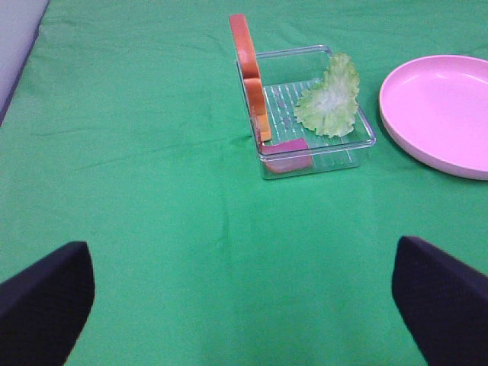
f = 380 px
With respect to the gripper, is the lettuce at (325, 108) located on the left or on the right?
Right.
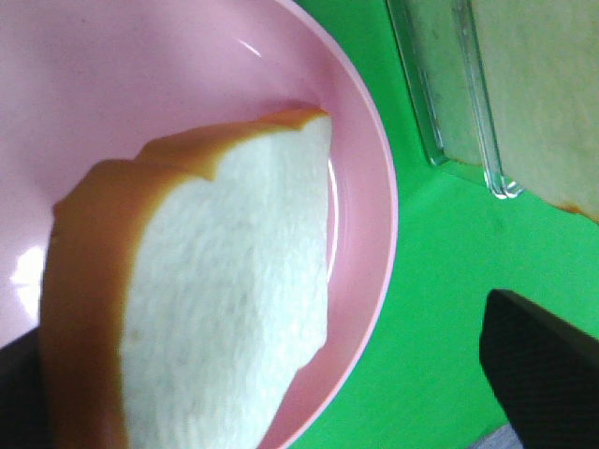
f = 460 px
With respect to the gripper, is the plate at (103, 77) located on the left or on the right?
Left.
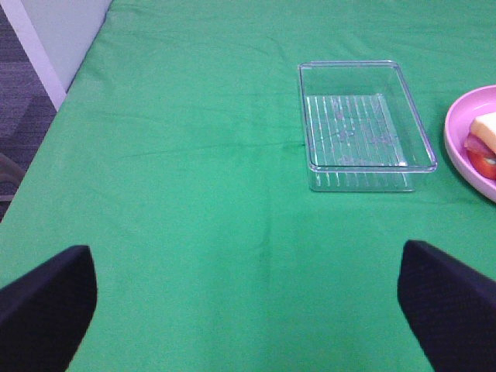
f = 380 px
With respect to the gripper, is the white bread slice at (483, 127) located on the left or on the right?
Right.
